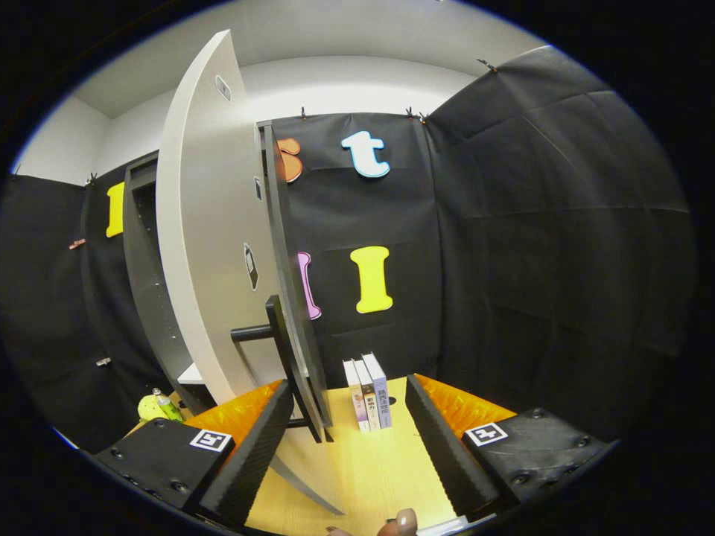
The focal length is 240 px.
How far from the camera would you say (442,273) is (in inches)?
44.15

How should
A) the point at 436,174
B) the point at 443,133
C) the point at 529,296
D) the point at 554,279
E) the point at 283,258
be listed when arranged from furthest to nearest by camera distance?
1. the point at 436,174
2. the point at 443,133
3. the point at 529,296
4. the point at 554,279
5. the point at 283,258

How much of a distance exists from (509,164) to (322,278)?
87.7 cm

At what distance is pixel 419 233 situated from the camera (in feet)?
3.54

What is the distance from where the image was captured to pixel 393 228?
1051mm

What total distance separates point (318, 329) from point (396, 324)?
360mm

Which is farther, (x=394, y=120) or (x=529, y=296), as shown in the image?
(x=394, y=120)

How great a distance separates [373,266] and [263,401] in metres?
0.95

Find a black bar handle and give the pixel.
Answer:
(279, 339)

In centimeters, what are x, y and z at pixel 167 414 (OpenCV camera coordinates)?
(-62.3, 54.8, 46.9)

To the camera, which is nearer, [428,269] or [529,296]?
[529,296]

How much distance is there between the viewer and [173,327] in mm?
488

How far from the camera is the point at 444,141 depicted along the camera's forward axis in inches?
36.80

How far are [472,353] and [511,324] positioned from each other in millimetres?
294

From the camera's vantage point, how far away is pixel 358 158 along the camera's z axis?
3.242 feet

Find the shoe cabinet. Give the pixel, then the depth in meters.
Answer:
(142, 268), 0.405 meters

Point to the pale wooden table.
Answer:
[364,469]

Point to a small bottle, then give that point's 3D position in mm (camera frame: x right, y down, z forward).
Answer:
[172,410], at (-614, 539, 492)

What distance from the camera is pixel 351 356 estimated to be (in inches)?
42.03

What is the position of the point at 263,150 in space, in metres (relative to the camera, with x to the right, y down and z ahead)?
(-0.186, -0.274, 0.414)

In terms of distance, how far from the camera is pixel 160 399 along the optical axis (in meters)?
0.48
